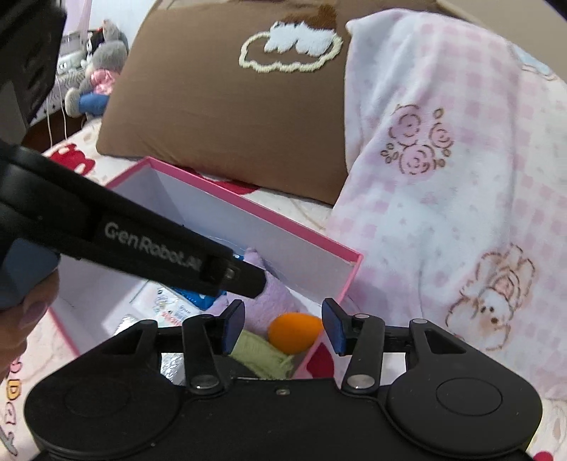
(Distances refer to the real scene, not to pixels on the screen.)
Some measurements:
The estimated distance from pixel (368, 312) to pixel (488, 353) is sixteen centimetres.
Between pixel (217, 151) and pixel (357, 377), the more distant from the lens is pixel (217, 151).
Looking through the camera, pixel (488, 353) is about twenty-one centimetres away.
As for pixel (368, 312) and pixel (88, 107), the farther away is pixel (88, 107).
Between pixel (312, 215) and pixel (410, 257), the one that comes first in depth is pixel (410, 257).
